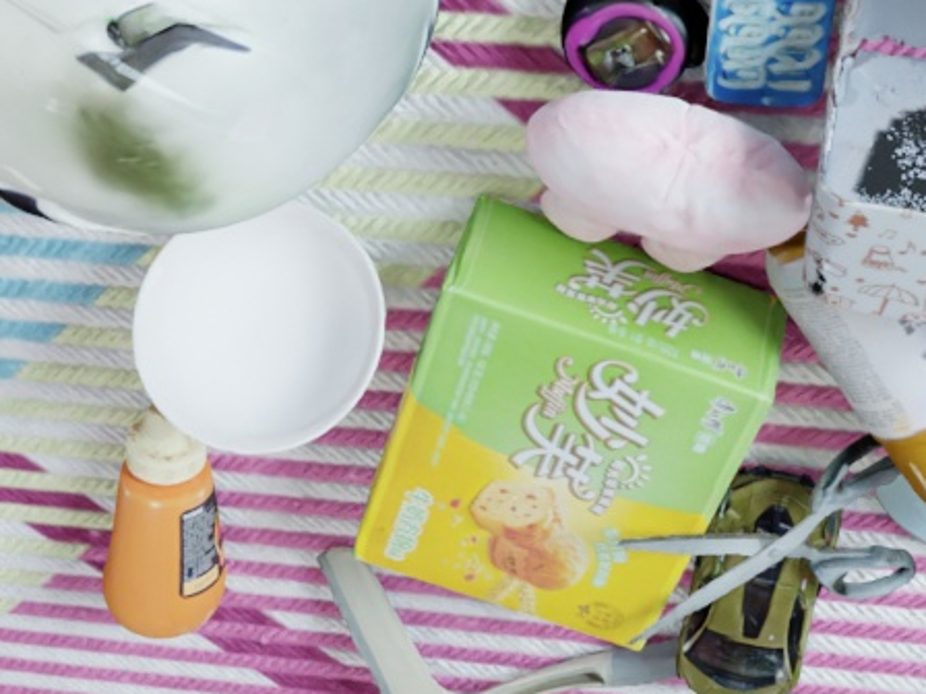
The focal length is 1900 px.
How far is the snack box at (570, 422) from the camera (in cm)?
91.5
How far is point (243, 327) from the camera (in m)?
0.86
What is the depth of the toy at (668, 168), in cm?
79.4
